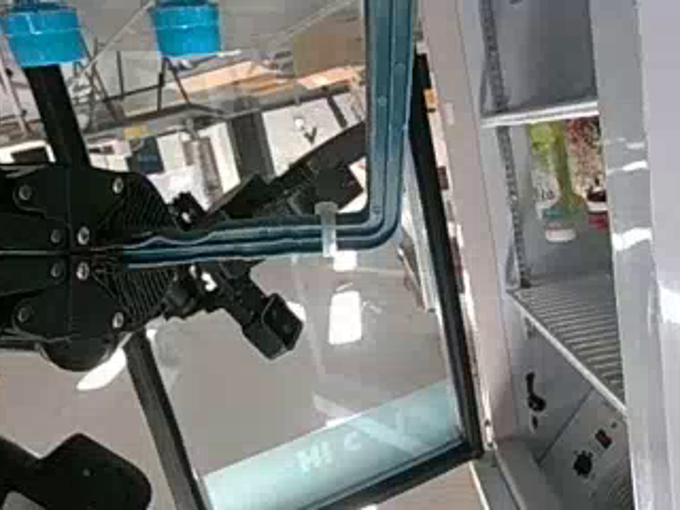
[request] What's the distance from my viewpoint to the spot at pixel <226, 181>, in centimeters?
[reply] Estimated at 72.5 cm.
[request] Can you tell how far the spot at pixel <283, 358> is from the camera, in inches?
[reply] Looks like 30.5 in.
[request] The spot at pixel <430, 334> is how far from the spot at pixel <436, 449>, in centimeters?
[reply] 22.9 cm or so.
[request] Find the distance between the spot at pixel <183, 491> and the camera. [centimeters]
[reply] I'd say 71.9 cm.
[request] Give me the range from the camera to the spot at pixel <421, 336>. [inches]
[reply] 33.0 in from the camera.
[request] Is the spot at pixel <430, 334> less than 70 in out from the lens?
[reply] yes
